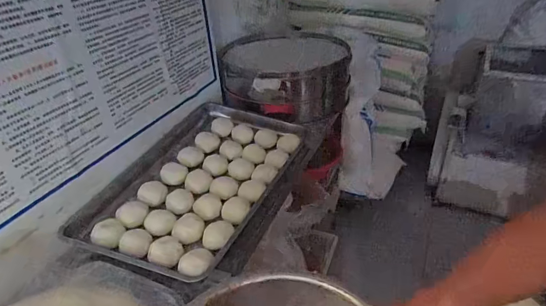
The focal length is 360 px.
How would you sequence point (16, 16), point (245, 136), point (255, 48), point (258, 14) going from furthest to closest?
1. point (255, 48)
2. point (258, 14)
3. point (245, 136)
4. point (16, 16)

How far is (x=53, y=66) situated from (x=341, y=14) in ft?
4.363

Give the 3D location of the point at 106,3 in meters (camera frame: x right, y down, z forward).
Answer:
(-0.379, -0.340, 0.818)

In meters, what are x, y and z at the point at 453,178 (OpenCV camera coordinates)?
(0.896, 0.127, 1.793)

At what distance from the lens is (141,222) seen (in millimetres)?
834

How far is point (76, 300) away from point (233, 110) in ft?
2.477

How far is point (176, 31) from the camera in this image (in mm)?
1052

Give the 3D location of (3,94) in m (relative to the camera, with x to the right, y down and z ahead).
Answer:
(-0.497, -0.108, 0.664)

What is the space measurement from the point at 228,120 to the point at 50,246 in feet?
2.011

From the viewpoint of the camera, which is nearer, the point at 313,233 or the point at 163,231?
the point at 163,231

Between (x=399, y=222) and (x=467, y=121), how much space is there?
58.5cm

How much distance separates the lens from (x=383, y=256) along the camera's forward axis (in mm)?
1640

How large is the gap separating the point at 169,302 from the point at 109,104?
1.660 ft

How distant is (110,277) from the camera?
673 mm

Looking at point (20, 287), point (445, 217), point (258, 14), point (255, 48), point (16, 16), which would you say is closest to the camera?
point (16, 16)

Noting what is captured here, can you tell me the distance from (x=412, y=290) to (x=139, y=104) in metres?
1.375

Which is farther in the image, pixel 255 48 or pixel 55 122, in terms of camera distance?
pixel 255 48

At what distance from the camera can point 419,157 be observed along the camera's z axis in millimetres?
1944

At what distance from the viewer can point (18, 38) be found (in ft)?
2.180

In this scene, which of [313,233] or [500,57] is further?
[500,57]

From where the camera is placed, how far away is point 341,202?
5.420 feet

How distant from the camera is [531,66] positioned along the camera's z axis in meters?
1.594

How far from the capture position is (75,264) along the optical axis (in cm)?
81.4
